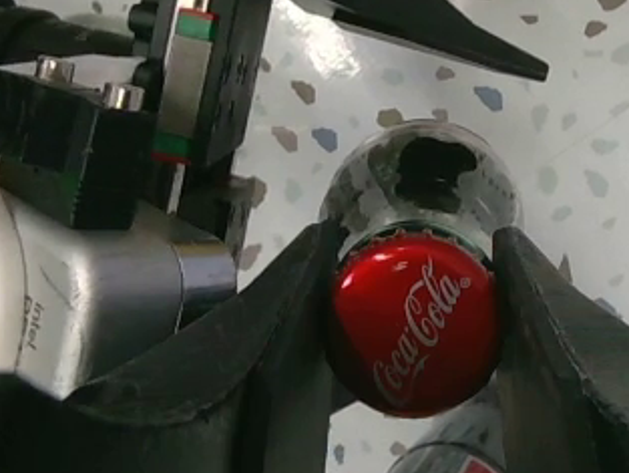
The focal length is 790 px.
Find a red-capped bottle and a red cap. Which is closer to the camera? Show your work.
Red-capped bottle: pixel (418, 198), depth ≈ 15.1 cm
Red cap: pixel (414, 339), depth ≈ 10.8 cm
Comparison: 10.8 < 15.1
Closer to the camera: red cap
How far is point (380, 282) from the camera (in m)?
0.11
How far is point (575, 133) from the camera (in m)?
0.44
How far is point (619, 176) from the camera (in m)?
0.43
